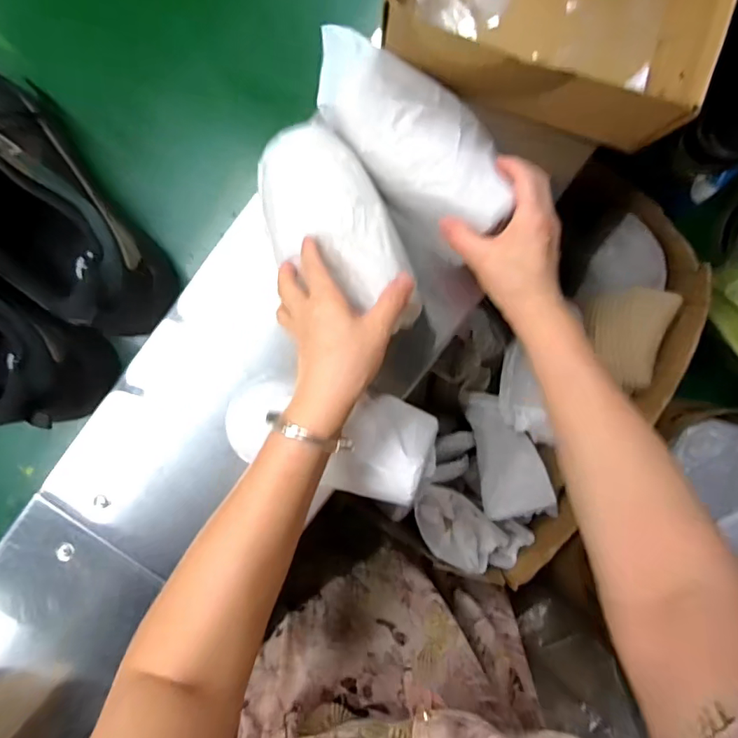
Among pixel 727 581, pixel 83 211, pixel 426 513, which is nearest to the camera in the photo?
pixel 727 581

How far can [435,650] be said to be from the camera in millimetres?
677

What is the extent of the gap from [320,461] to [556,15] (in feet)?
1.553

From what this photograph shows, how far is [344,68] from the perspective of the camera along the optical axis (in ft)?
1.437

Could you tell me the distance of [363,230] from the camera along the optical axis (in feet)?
1.377

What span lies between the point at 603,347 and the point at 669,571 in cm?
50.6

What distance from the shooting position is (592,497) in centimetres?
34.0

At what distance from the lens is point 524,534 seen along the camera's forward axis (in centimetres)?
80.3

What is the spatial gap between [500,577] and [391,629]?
204mm

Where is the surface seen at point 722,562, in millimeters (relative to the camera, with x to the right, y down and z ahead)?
(208, 114, 295)

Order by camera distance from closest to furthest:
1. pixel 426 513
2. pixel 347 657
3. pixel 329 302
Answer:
1. pixel 329 302
2. pixel 347 657
3. pixel 426 513

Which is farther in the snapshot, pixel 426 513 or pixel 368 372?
pixel 426 513

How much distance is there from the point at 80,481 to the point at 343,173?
39.6 cm

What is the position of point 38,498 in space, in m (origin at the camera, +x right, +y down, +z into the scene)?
(-0.324, 0.127, 0.491)

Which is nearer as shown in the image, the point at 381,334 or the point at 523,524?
the point at 381,334

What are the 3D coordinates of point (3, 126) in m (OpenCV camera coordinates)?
(-0.298, -0.197, 0.408)

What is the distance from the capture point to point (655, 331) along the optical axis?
707 millimetres

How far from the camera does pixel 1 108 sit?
1.403ft

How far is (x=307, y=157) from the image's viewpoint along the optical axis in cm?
43.3

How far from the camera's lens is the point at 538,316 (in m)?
0.376

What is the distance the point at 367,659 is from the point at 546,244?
0.564 metres

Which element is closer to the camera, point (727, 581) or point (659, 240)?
point (727, 581)

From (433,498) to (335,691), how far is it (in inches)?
11.23
